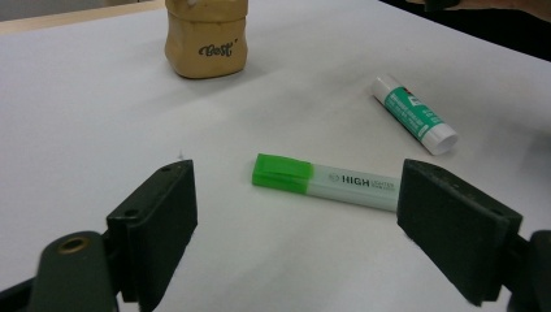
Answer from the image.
What's the camera's distance to the glue stick at pixel (415, 113)? (Unit: cm) Digits only. 25.0
how far is it the glue stick at pixel (415, 113) to the cup at pixel (207, 37)
(Unit: cm) Digits only. 20.0
Need depth of the cup at pixel (207, 37) from the camera. (Unit: cm) Digits only. 25.7
What does the glue stick at pixel (415, 113) measure lengthwise? (Unit: cm) Digits only. 9.8
